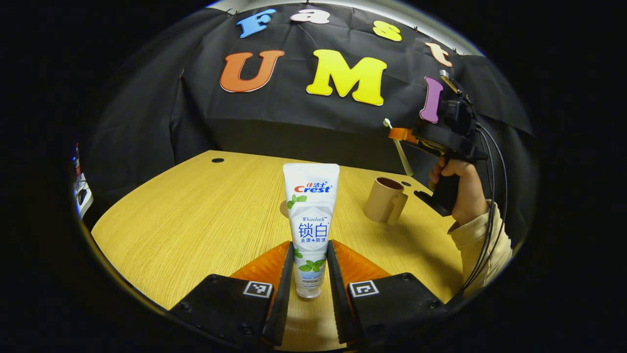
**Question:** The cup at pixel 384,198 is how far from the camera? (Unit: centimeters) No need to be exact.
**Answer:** The depth is 30 cm.

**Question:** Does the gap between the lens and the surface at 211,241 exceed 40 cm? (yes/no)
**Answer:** No.

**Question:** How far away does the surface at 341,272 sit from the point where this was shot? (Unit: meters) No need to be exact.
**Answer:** I'd estimate 0.09 m.

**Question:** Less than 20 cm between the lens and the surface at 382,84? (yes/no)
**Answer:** No.

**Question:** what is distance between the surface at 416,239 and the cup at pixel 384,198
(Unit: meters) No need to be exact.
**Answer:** 0.14 m or so.

